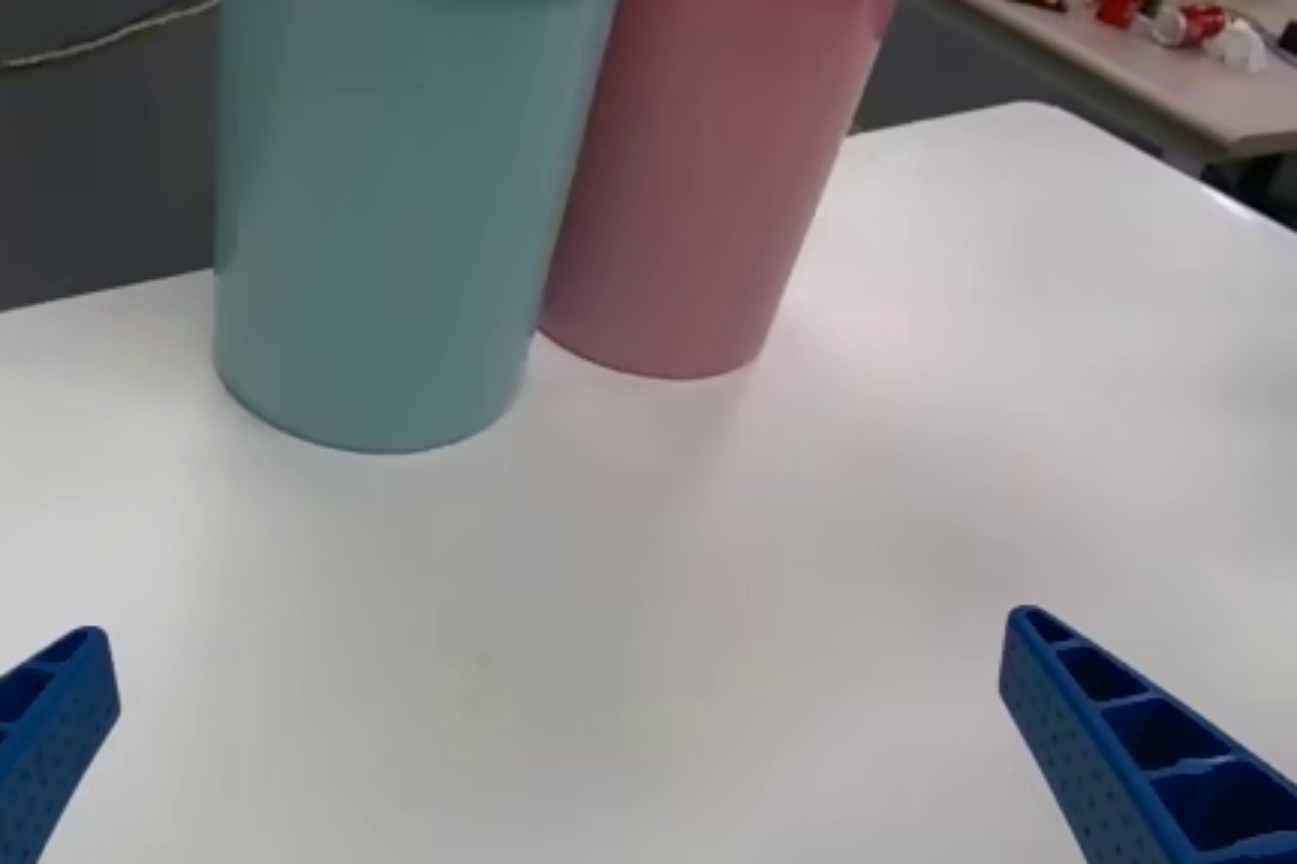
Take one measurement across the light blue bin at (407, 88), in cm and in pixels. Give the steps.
Actual size: about 14.2 cm
Edge pixels: (221, 144), (579, 144)
Size in the image = 579 - 221 = 358 px
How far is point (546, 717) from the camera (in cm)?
41.9
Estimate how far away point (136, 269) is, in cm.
203.6
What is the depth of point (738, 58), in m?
0.504
